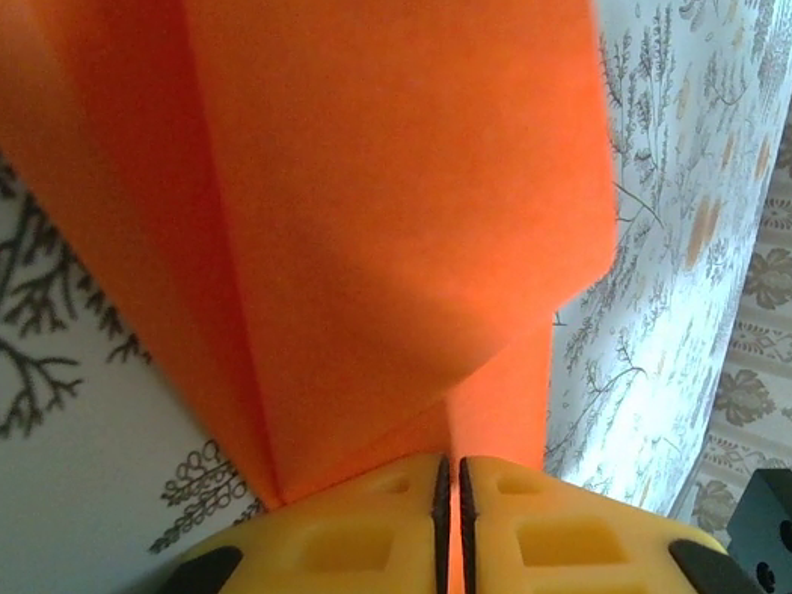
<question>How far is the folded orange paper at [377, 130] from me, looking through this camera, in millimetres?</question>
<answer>Approximately 66 millimeters.</answer>
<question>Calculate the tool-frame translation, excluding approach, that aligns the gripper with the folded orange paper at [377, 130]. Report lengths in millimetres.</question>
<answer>Left by 9 millimeters and up by 57 millimeters.</answer>
